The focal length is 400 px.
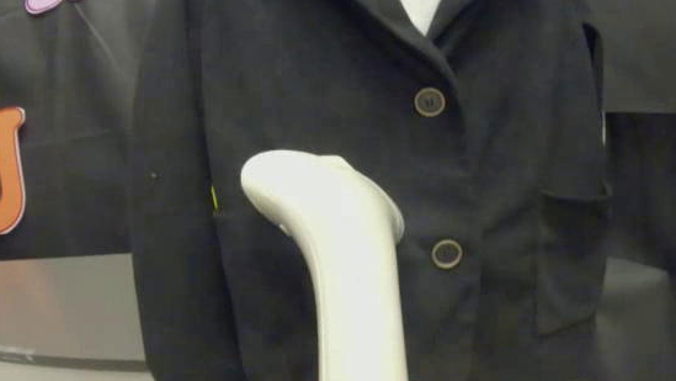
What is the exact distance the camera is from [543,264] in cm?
30.4

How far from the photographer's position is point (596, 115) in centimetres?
32.3

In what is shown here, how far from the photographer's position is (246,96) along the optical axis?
0.263 meters

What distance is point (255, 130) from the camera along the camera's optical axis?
26.3 centimetres

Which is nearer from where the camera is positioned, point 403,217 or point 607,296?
point 403,217

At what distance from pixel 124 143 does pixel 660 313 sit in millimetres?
1237

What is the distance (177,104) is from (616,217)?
0.982 metres

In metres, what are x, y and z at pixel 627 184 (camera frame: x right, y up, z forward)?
(0.692, 0.038, 0.772)

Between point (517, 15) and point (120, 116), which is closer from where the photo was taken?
point (517, 15)

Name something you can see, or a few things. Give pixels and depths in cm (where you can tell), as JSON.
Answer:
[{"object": "garment steamer", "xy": [356, 337], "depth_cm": 12.1}, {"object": "grey-topped white cabinet", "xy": [30, 360]}, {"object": "dark jacket", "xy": [336, 90], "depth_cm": 27.4}]

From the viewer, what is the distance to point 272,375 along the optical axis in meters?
0.263

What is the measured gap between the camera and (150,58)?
26.6 cm

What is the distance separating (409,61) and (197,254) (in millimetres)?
218

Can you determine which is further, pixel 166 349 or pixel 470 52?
pixel 470 52

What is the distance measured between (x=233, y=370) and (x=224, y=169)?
0.564 feet

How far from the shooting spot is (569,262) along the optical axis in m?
0.310

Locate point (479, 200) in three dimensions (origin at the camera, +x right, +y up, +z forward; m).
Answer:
(0.110, -0.007, 0.297)

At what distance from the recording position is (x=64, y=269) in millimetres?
488
